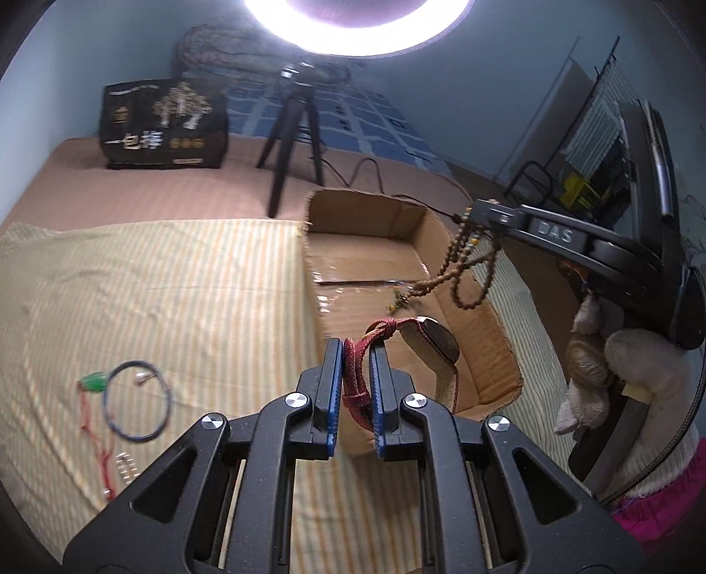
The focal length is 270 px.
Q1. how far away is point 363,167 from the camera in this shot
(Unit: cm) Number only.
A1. 50.9

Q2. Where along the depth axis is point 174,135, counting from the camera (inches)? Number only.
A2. 12.0

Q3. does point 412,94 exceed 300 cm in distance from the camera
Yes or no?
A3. No.

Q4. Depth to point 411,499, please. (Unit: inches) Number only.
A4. 6.8

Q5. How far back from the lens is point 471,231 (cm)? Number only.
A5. 19.7

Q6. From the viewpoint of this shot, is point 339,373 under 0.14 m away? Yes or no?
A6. Yes.

